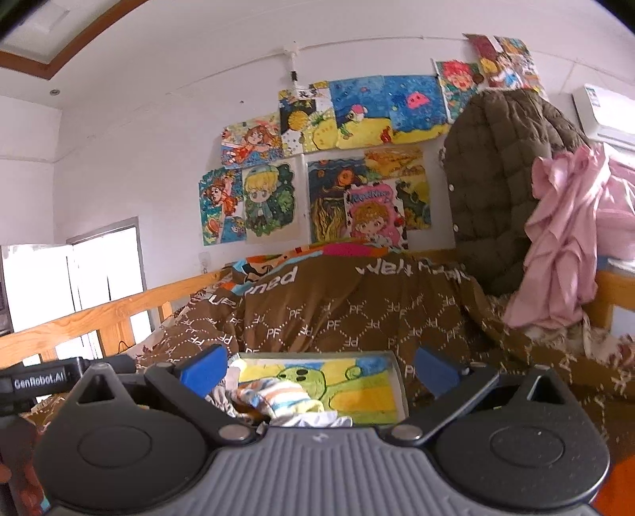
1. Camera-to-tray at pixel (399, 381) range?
Approx. 50.0 cm.
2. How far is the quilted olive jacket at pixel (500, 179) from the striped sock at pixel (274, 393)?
Approx. 80.5 cm.
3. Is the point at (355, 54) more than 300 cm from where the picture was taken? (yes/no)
No.
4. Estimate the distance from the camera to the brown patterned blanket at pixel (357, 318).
Approx. 72.7 cm.
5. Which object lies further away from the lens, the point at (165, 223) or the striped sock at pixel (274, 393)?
The point at (165, 223).
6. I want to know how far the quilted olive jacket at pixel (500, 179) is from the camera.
Approx. 70.9 cm.
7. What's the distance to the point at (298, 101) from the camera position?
Approx. 122.1 cm.
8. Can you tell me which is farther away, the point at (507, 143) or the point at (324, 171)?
The point at (324, 171).
